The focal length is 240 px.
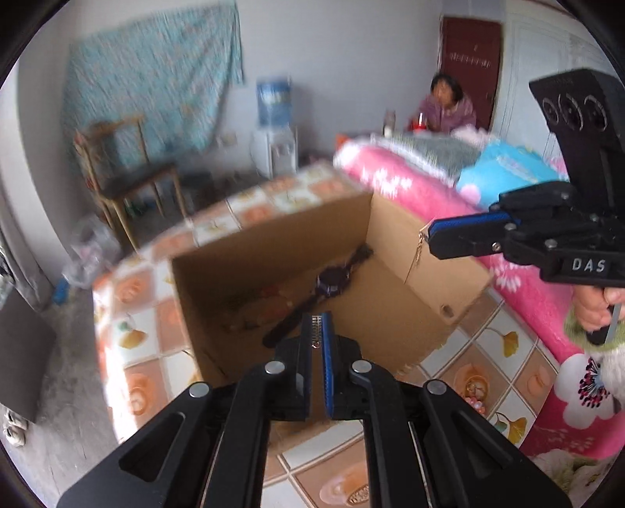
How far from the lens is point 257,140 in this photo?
157.1 centimetres

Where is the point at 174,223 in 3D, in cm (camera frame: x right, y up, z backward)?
(-83.5, 24.2, -126.5)

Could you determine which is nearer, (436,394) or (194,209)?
(436,394)

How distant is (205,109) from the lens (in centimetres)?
128.4

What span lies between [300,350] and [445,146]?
2.772ft

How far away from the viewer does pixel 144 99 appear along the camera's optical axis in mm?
987

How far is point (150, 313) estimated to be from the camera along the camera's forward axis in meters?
0.304

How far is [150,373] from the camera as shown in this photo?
23.7 cm

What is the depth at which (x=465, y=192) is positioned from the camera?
45.9 centimetres

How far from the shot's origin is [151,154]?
4.141 ft

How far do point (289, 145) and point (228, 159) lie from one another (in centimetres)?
47.9

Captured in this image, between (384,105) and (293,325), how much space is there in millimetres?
2498

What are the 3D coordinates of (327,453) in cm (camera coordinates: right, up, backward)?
(1.5, -19.5, -18.9)

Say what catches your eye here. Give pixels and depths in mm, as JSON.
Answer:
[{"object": "cardboard box", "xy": [391, 297], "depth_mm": 337}, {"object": "tabletop", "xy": [492, 344], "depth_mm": 267}]

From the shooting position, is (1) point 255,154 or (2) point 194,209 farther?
(1) point 255,154

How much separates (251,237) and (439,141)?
2.596ft

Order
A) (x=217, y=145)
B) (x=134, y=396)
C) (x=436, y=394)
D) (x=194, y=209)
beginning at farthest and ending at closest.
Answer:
(x=217, y=145) > (x=194, y=209) > (x=134, y=396) > (x=436, y=394)

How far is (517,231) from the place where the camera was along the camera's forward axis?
9.9 cm
